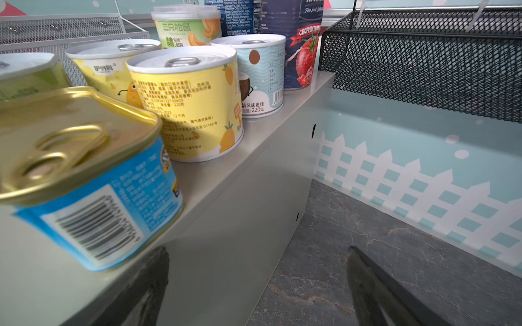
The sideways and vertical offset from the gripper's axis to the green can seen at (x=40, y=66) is 136 mm left and 83 mm up.
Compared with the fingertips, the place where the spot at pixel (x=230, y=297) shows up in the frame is lower.
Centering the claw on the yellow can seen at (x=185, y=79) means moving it 40 mm left and 77 mm up.
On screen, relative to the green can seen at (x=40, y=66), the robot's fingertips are lower.
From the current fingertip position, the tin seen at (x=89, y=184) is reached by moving 56 mm left, 51 mm up and 9 mm back.
